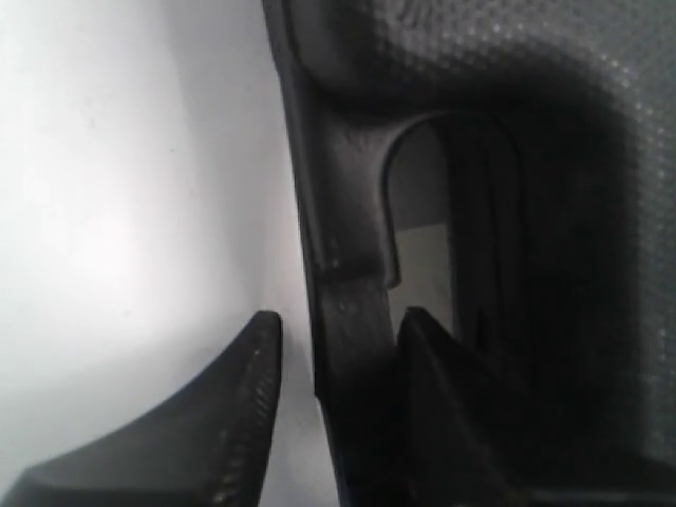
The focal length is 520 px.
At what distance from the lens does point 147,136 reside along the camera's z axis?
0.117 m

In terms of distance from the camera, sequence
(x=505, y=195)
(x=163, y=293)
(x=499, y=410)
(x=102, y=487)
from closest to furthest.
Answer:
(x=102, y=487) → (x=499, y=410) → (x=505, y=195) → (x=163, y=293)

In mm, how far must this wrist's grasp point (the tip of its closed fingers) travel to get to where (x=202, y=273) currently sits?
40

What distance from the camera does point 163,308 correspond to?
0.407ft

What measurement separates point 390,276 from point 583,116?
4.0 centimetres

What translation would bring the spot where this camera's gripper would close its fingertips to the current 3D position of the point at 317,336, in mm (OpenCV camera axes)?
(-5, -12, -20)

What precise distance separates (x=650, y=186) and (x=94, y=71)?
109mm

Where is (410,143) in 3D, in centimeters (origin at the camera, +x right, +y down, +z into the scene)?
(1.9, -2.2, 13.0)

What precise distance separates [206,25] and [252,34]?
10mm

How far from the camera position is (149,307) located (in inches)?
4.86

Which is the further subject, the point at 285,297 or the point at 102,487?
the point at 285,297

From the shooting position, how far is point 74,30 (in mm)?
110

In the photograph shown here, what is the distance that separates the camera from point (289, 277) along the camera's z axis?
0.428 ft

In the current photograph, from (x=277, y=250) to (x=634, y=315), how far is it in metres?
0.077

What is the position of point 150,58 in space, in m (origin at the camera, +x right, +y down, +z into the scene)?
(-0.041, -0.038, 0.115)

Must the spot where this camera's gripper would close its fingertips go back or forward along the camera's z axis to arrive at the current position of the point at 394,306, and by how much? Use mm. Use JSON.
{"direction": "forward", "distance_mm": 19}

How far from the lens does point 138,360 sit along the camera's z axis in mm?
125

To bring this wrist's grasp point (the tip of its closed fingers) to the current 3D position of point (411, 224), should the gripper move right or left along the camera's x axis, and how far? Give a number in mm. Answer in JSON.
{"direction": "right", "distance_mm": 18}

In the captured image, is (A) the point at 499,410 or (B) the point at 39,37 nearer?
(A) the point at 499,410

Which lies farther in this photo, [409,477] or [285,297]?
[285,297]

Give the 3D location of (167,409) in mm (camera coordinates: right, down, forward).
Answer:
(-24, 25, 74)

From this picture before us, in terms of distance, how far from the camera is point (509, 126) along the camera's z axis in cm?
9.0

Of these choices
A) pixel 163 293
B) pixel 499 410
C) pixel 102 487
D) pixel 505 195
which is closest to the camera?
pixel 102 487

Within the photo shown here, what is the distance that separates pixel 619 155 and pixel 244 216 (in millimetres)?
80

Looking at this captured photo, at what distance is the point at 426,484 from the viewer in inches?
3.71

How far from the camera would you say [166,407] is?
7.5cm
